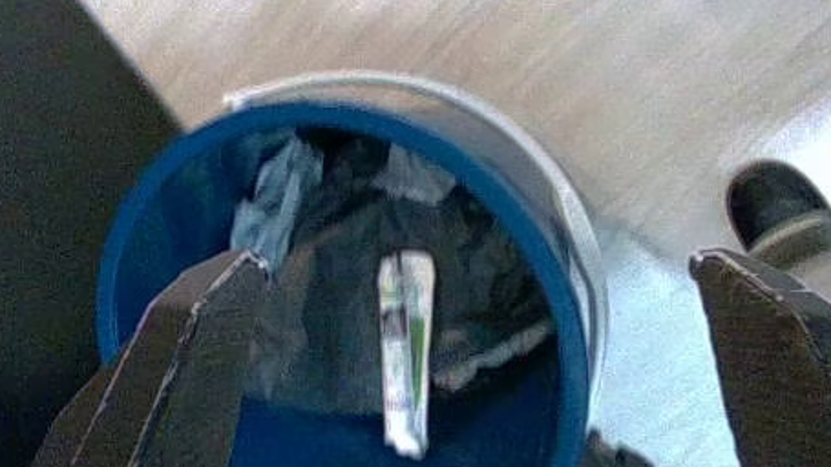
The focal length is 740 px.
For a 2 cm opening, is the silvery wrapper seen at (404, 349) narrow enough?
no
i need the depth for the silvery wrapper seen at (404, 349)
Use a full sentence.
Measured from the camera, the silvery wrapper seen at (404, 349) is 0.545 m away.
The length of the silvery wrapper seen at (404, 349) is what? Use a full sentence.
The actual length of the silvery wrapper seen at (404, 349) is close to 0.148 m.
